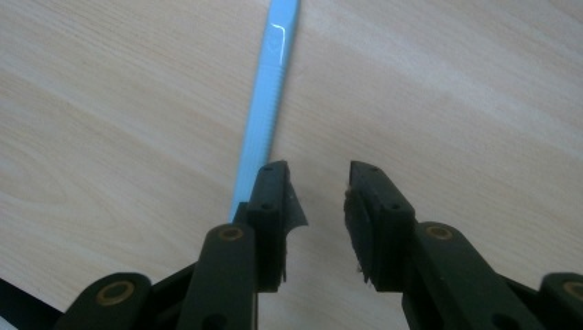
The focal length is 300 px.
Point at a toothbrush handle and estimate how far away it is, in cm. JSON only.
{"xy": [266, 109], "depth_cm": 13.8}
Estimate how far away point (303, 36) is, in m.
0.134
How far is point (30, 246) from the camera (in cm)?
17.0
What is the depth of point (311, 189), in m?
0.145
